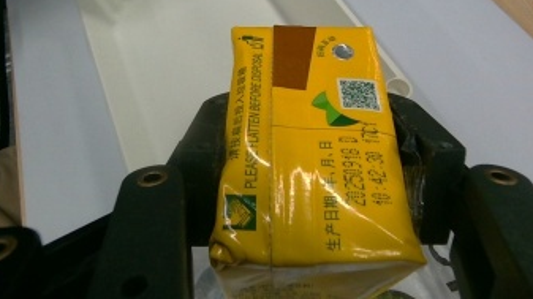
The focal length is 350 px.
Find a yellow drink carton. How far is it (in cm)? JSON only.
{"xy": [309, 149], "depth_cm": 7.9}
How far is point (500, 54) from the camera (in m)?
0.339
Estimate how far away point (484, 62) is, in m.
0.335
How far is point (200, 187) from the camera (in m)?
0.075
